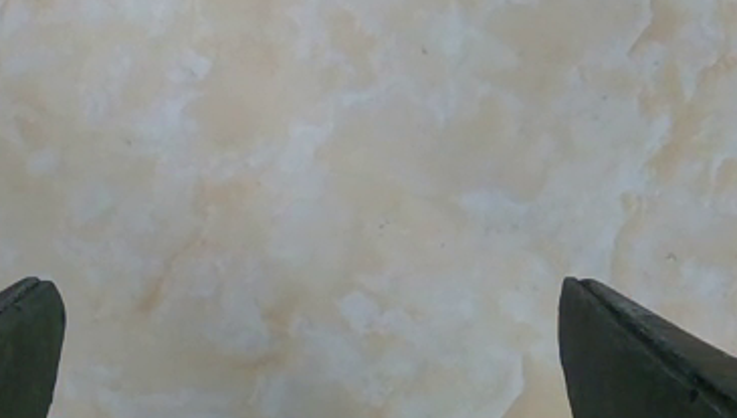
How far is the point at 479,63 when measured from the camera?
0.353 m

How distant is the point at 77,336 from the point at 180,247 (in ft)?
0.203

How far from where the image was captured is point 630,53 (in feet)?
1.115

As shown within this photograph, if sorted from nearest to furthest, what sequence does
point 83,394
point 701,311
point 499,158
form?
1. point 701,311
2. point 499,158
3. point 83,394

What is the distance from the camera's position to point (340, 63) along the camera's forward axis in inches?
14.42

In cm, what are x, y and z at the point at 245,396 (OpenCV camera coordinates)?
(-5.1, 7.7, 35.6)

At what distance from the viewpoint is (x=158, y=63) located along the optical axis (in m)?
0.385

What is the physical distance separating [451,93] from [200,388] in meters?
0.159

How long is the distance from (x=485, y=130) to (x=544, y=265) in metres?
0.057

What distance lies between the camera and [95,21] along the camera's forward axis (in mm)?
396

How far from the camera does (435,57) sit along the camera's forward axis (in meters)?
0.357

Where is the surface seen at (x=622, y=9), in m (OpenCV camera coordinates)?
(0.098, -0.077, 0.343)

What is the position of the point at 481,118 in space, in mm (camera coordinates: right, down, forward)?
(44, -36, 349)

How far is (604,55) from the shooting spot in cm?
34.2

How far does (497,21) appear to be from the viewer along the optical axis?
353 millimetres

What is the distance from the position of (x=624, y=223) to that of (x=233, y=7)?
0.188m

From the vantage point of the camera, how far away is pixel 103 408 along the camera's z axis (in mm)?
370

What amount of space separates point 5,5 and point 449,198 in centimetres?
23.6

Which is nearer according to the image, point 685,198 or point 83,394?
point 685,198

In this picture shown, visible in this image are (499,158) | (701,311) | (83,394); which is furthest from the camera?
(83,394)

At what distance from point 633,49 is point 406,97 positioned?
0.089 metres

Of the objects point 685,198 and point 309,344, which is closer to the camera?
point 685,198

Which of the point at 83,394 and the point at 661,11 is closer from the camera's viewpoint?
the point at 661,11
